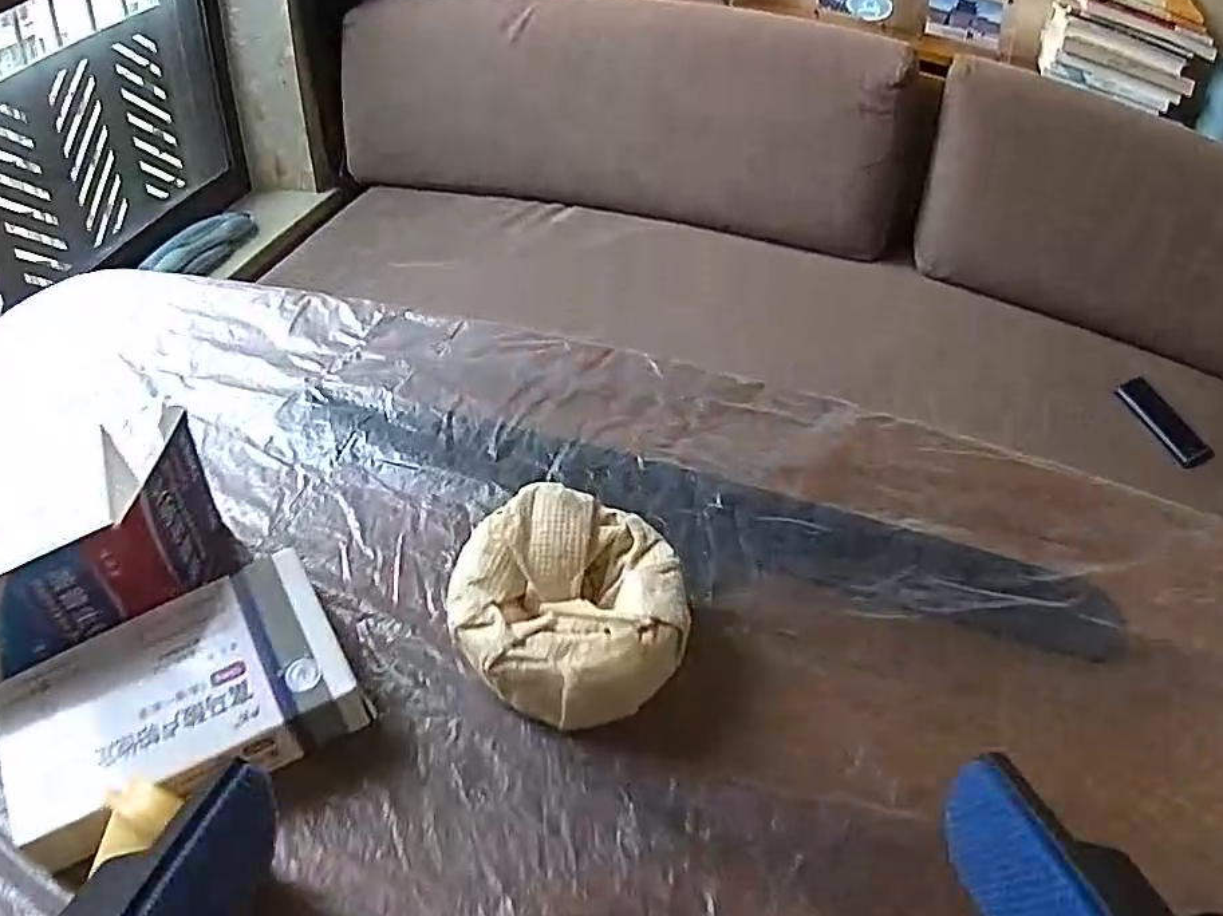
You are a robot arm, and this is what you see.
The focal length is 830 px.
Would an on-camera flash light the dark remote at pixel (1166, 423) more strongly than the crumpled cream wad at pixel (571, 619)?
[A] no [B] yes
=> [A]
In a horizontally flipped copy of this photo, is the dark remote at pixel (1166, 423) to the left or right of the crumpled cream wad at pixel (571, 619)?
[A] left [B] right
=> [A]
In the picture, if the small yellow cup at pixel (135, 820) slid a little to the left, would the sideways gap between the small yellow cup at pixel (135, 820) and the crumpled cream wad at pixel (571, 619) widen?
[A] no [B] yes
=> [B]
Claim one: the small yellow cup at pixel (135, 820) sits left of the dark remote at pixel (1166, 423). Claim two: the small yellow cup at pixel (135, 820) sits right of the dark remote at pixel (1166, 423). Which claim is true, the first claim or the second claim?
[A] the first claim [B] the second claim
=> [A]
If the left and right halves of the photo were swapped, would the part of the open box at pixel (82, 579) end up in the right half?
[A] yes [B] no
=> [A]
